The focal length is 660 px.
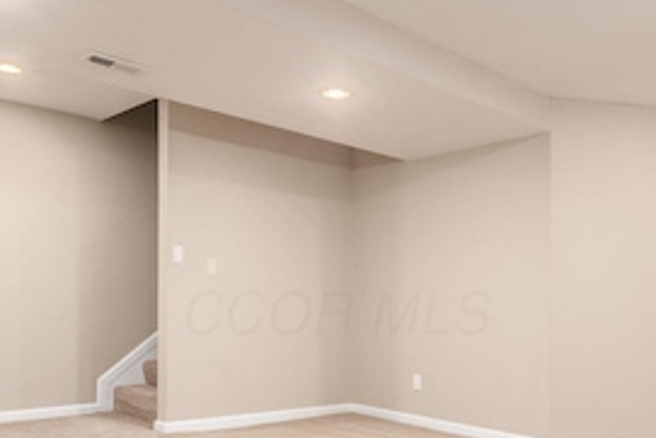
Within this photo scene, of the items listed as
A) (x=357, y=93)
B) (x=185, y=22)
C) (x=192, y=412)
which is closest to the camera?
(x=185, y=22)

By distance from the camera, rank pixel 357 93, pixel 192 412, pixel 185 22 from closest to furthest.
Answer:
pixel 185 22 < pixel 357 93 < pixel 192 412

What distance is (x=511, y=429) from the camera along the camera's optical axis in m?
4.55

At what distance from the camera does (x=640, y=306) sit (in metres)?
4.50

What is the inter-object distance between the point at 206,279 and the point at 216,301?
189mm

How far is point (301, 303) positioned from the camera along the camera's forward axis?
18.6 feet

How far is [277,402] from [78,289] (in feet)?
6.46

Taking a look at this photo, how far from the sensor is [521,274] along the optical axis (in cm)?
466

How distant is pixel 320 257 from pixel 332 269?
17cm

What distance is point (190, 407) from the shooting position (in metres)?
4.88

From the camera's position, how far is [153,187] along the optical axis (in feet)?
20.6

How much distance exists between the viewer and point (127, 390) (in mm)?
5485

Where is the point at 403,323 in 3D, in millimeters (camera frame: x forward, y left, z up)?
(5498, -634, -899)

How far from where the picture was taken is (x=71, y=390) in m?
5.54

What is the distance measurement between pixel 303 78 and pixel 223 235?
1.95 m

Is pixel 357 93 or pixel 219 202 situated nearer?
pixel 357 93

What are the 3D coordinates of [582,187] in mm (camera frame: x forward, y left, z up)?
(4575, -1740, 189)

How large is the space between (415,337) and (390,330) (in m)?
0.29

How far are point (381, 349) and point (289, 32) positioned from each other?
10.9ft

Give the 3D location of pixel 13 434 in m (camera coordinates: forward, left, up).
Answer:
(4.65, 2.28, -1.57)

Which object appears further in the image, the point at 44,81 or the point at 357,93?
the point at 44,81

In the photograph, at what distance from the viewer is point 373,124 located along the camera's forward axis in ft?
14.8

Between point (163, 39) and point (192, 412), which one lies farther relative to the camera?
point (192, 412)
